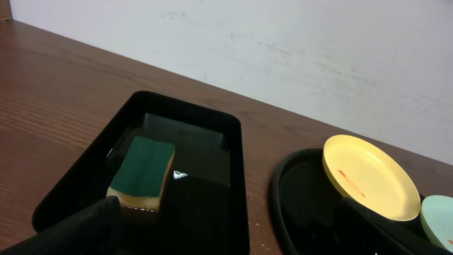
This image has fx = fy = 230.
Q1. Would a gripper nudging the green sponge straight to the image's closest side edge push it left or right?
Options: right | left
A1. left

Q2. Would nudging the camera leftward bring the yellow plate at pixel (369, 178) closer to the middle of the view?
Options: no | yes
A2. no

